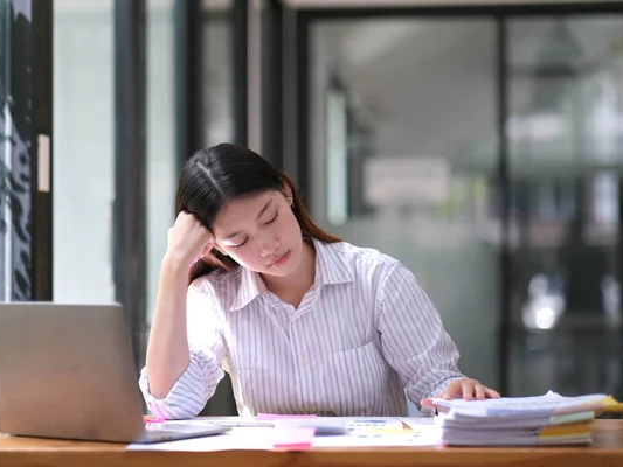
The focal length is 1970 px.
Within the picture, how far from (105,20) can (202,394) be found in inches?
90.8

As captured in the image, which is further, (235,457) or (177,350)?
(177,350)

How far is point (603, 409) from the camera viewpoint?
9.83 feet

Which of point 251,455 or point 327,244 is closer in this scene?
point 251,455

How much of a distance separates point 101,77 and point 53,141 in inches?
34.4

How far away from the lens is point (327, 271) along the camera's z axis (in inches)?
163

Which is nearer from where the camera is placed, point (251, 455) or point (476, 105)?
point (251, 455)

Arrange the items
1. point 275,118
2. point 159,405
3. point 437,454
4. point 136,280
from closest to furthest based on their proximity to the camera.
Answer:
point 437,454
point 159,405
point 136,280
point 275,118

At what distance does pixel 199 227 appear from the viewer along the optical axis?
12.9 ft

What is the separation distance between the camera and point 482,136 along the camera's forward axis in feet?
35.0

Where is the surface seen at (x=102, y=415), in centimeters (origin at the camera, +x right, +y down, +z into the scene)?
(-33, 29, 310)

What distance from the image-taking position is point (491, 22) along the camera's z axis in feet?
35.2

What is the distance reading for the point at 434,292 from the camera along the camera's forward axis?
34.9 feet

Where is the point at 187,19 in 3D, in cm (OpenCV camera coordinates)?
(-46, -79, 730)

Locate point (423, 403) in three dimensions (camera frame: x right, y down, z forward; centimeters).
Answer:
(20, 31, 357)

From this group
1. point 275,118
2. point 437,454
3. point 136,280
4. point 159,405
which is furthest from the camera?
point 275,118

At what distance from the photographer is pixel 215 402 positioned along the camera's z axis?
320 inches

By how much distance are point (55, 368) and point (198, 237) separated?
2.63 feet

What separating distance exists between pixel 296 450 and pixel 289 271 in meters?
1.11

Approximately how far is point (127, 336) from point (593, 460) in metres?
0.75

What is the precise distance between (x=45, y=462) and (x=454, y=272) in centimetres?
781

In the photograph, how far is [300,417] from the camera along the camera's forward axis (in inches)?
138

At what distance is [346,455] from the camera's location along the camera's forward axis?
9.33 feet
